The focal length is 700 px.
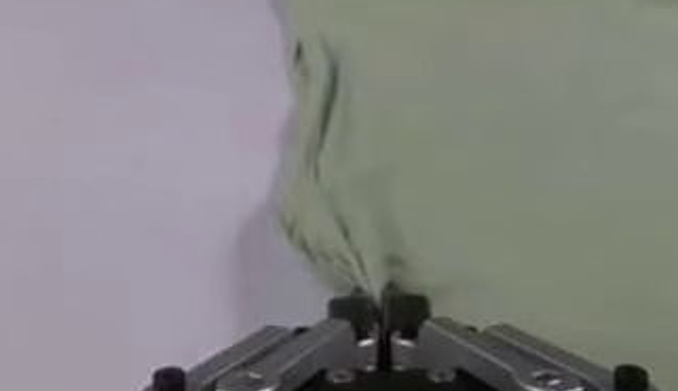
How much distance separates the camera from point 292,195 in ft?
1.050

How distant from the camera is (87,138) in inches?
13.41

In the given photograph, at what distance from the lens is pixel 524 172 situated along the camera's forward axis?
359 mm

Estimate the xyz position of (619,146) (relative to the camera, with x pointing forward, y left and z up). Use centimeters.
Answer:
(39.0, -15.8, 2.8)

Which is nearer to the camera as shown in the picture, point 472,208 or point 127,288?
point 127,288

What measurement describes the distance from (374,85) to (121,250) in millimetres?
187

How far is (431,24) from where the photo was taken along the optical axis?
48.7cm

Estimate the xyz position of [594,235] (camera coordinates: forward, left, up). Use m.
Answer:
(0.325, -0.118, -0.018)

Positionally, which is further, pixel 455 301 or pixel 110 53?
pixel 110 53

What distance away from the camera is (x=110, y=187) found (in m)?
0.316

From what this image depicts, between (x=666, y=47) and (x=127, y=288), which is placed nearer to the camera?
(x=127, y=288)

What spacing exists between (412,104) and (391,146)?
0.153 ft

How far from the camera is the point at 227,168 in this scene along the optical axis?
13.26 inches

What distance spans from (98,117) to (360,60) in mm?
163

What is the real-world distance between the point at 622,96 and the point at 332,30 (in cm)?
19.1

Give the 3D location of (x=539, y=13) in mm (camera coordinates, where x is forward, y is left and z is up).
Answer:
(527, -155, 140)

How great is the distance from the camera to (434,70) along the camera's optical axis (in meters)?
0.434

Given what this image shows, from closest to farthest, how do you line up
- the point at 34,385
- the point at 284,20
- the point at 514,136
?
the point at 34,385, the point at 514,136, the point at 284,20

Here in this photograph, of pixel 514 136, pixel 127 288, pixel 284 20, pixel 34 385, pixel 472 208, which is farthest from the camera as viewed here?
pixel 284 20

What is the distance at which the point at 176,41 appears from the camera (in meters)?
0.425

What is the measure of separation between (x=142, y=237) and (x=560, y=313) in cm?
17.5

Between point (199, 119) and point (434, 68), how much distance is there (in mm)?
157

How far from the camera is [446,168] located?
0.355 meters
